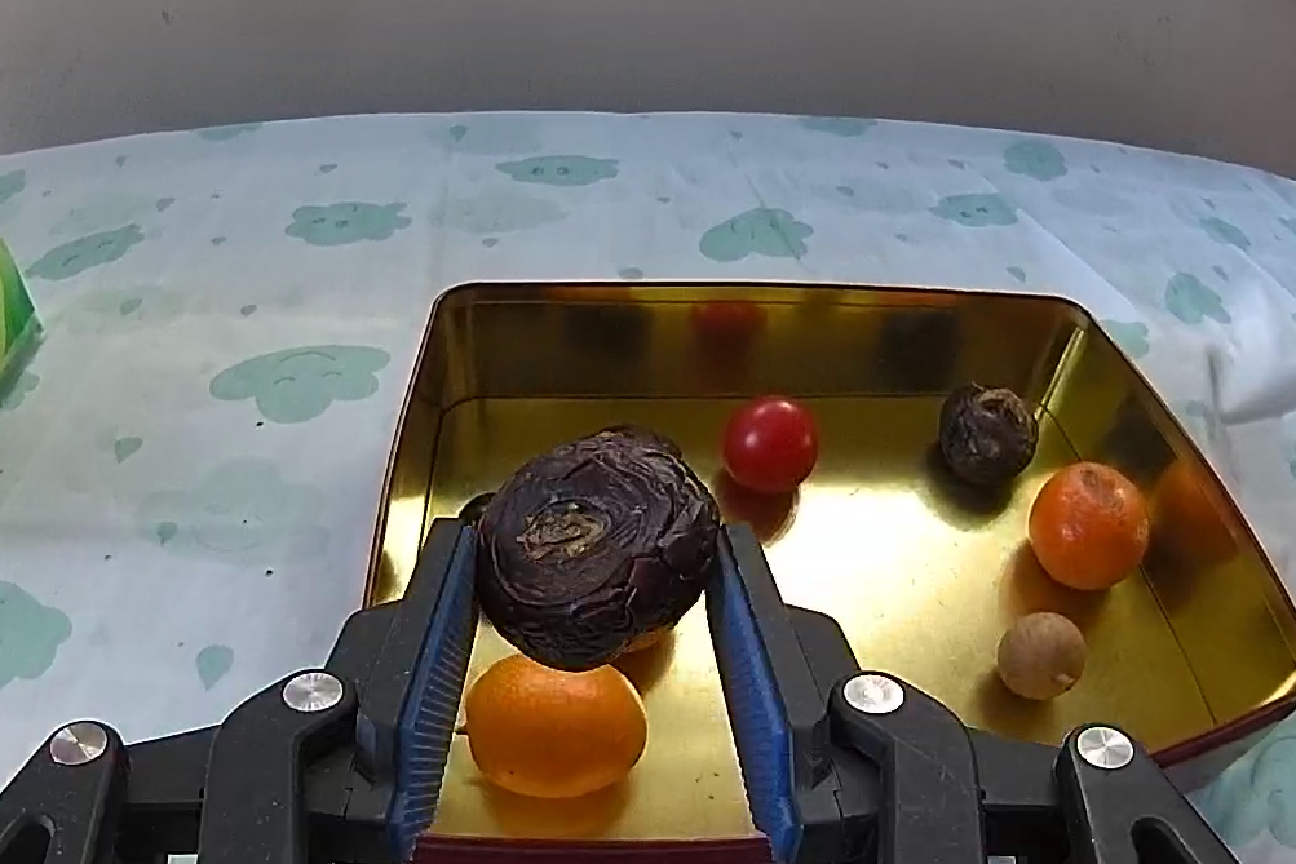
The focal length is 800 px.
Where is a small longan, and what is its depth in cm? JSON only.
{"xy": [1042, 652], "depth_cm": 17.1}
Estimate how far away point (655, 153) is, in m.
0.46
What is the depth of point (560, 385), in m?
0.27
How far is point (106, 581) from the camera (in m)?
0.20
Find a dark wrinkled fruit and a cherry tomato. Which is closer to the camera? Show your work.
Dark wrinkled fruit: pixel (600, 553), depth ≈ 10.7 cm
Cherry tomato: pixel (770, 443), depth ≈ 23.4 cm
Depths: 10.7 < 23.4
Closer: dark wrinkled fruit
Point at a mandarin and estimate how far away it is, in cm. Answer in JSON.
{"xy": [554, 723], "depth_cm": 15.2}
